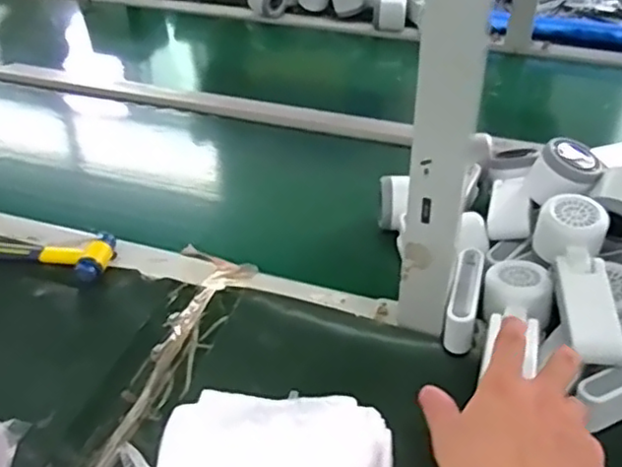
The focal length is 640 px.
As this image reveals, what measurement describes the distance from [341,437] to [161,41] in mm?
1178

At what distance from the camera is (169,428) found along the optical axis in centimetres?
45.9

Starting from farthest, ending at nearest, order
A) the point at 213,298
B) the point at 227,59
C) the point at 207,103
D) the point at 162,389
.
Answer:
the point at 227,59
the point at 207,103
the point at 213,298
the point at 162,389

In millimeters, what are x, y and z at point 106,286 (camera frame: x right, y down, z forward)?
(-205, 53, 647)

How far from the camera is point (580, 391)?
478 mm

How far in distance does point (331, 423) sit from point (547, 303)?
0.215 metres

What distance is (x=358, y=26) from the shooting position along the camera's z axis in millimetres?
1183

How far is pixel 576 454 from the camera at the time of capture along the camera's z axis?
0.364 m

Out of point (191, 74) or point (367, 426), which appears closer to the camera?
point (367, 426)

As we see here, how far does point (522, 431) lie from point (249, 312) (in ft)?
0.913

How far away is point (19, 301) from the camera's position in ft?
2.033

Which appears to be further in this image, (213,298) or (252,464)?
(213,298)

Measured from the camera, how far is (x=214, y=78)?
1650 mm

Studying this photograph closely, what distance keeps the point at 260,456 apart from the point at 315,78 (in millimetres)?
1392

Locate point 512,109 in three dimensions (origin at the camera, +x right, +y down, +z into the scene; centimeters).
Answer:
(36.5, -22.4, 115.7)

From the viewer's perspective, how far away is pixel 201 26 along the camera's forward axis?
140.8cm

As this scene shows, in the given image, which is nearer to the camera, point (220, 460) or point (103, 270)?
point (220, 460)

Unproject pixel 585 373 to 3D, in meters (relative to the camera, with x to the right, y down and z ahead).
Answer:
(0.213, 0.109, 0.496)

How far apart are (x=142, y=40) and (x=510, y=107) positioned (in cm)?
79.3

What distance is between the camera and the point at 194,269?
2.144 ft

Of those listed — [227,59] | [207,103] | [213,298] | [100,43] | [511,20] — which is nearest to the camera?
[213,298]

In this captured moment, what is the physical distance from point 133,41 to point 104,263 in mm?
889

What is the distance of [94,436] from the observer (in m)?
0.509
